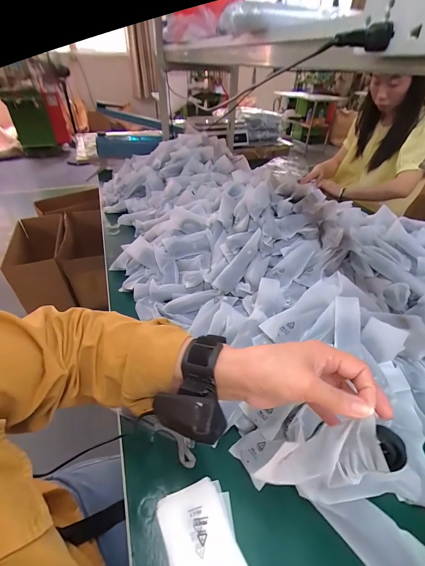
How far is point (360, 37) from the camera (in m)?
0.22
